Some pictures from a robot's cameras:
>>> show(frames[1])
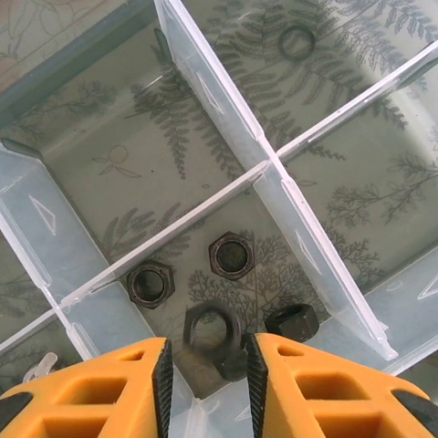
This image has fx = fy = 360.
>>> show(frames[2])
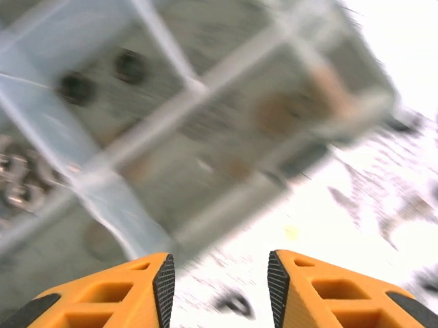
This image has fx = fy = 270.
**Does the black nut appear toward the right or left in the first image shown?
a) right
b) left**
b) left

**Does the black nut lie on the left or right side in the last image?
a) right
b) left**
b) left

